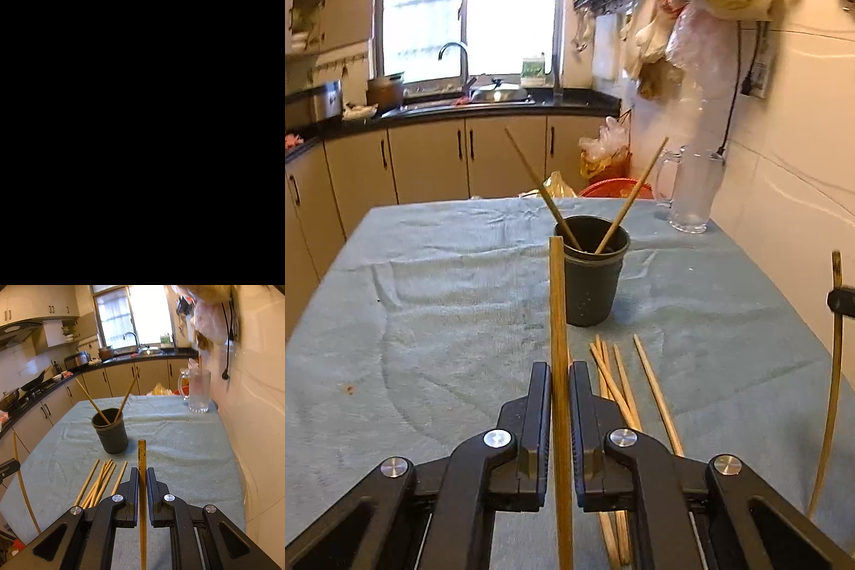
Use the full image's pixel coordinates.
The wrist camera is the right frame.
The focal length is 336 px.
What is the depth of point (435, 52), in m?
1.586
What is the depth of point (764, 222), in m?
0.627
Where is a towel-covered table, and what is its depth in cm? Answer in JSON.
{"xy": [453, 314], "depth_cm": 38.1}
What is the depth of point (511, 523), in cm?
20.3
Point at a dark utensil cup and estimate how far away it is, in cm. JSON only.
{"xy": [591, 271], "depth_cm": 33.4}
